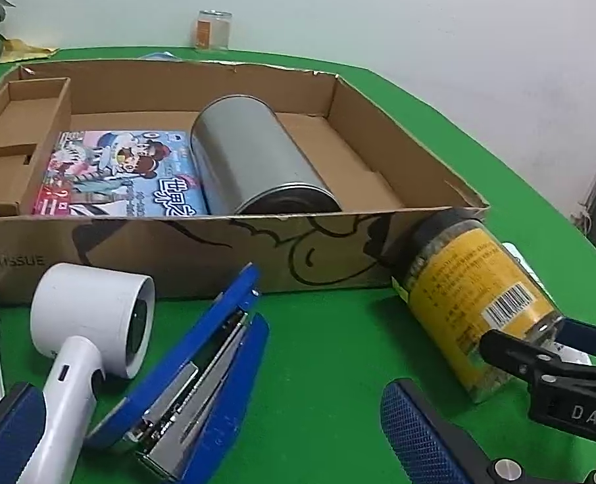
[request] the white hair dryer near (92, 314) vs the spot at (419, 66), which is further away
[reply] spot at (419, 66)
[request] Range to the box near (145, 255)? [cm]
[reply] 21.8
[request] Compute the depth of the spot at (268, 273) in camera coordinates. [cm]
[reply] 26.3
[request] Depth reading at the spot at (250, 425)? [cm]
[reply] 20.9
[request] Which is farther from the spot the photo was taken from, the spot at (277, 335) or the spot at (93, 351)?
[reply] spot at (277, 335)
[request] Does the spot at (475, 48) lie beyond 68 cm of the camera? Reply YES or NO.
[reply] YES
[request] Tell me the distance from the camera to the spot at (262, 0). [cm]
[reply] 104.1
